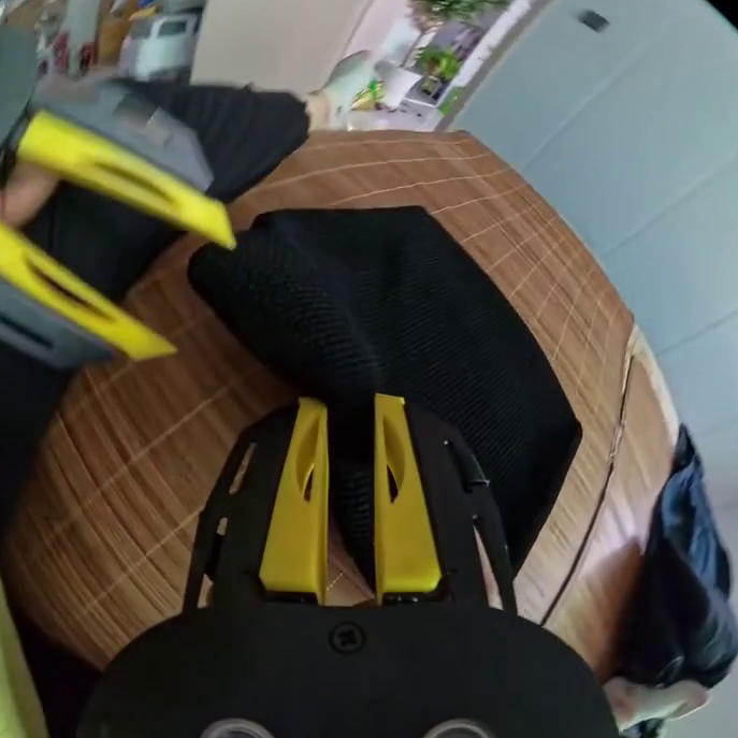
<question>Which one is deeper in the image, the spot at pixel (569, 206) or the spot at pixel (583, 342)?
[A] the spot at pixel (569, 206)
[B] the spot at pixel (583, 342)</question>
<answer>[A] the spot at pixel (569, 206)</answer>
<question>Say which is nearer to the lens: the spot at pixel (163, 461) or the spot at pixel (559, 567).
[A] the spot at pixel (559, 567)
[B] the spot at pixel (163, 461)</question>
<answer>[B] the spot at pixel (163, 461)</answer>
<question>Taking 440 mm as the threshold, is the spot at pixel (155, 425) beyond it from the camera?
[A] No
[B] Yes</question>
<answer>[A] No</answer>
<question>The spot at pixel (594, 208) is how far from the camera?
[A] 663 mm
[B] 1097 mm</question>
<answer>[B] 1097 mm</answer>
